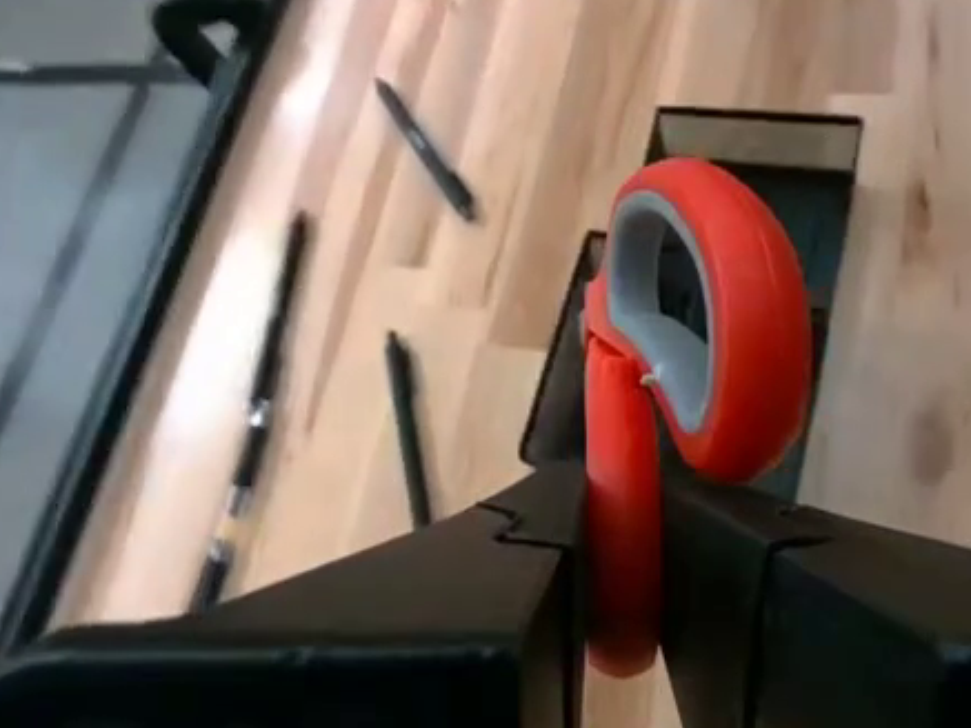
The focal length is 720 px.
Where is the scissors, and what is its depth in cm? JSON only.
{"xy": [723, 382], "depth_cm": 8.6}
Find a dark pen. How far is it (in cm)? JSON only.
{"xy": [452, 185], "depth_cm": 44.8}
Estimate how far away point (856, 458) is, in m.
0.340
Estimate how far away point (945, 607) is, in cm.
4.8
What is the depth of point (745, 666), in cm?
6.9
